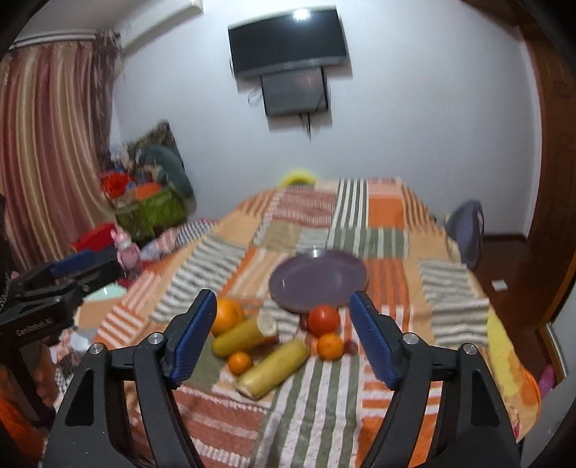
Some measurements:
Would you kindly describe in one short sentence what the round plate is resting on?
It is resting on a patterned cloth with stripes and patches of orange, green and white.
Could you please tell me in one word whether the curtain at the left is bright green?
No
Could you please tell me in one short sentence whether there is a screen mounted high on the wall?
Yes, a dark screen is mounted high on the wall.
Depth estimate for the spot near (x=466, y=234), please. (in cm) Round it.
Approx. 104 centimeters
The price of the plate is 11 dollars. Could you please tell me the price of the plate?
11 dollars
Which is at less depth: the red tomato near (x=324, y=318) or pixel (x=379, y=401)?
Pixel (x=379, y=401)
